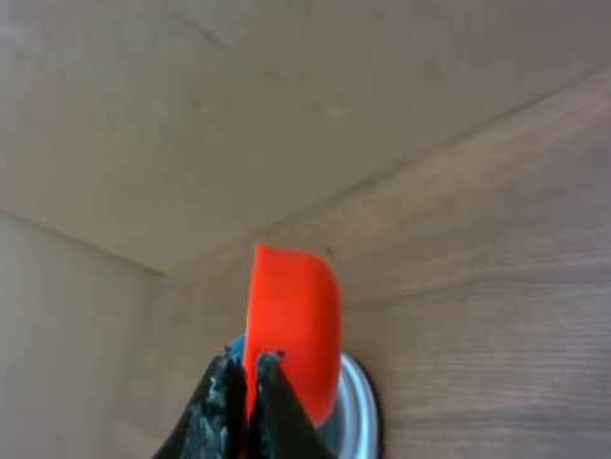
> how much further forward from the jaw tips to the orange scoop
Answer in centimetres. No need to be exact.
2
> To grab the orange scoop, do I steer left or right?
right
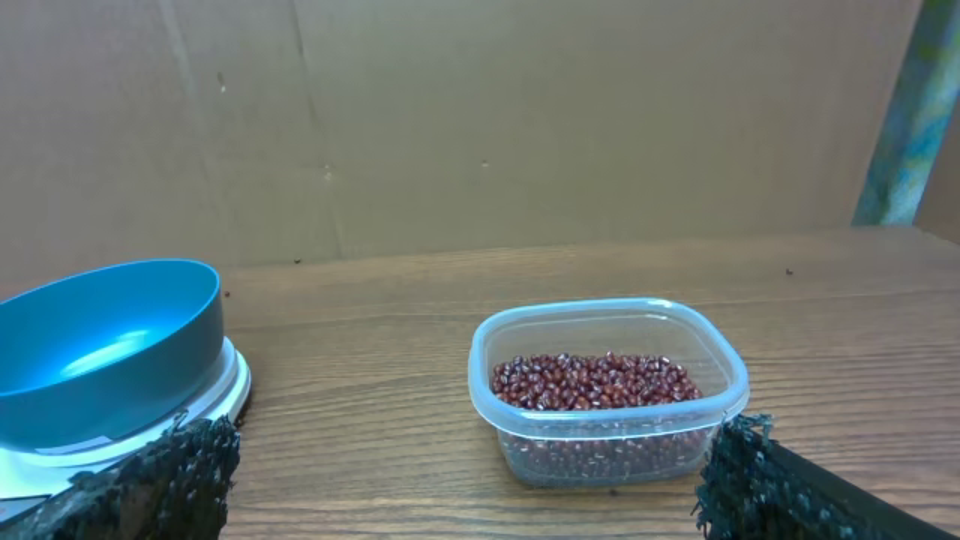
> how much further forward from the jaw tips to the blue bowl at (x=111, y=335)
Answer in centimetres. No need to be exact.
26
> To grab the white scale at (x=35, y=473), do I steer left or right?
left
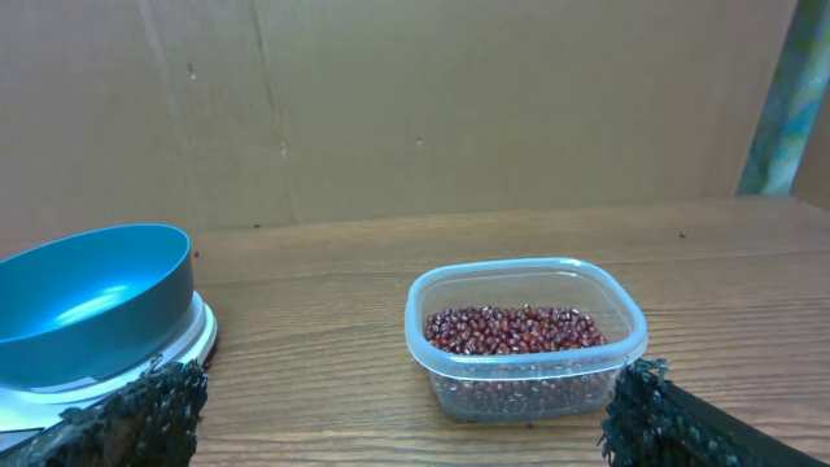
> how much further forward from the jaw tips to the blue bowl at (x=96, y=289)
Answer in centimetres. No need to be exact.
26
> To grab the blue bowl, do I steer left or right?
left
